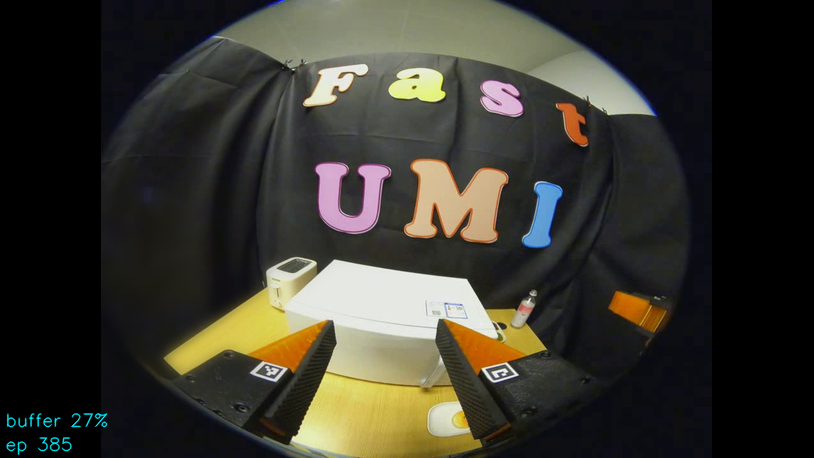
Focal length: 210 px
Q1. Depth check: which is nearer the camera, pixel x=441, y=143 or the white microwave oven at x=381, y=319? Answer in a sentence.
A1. The white microwave oven at x=381, y=319 is closer.

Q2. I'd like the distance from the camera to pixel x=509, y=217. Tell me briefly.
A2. Looks like 0.675 m.

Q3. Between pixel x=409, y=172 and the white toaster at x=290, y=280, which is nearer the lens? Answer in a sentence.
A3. The white toaster at x=290, y=280 is closer.

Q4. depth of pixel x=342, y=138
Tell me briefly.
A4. Approximately 0.710 m.

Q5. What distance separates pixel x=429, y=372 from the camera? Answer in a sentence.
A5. The camera is 0.305 m from pixel x=429, y=372.

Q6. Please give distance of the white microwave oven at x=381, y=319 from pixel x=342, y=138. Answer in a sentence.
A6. That's roughly 0.736 m.

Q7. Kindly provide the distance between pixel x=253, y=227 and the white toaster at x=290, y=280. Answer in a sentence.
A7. It's about 0.424 m.

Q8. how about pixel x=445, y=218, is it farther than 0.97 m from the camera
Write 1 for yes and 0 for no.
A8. 0

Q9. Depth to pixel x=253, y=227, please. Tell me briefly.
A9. 0.734 m from the camera.

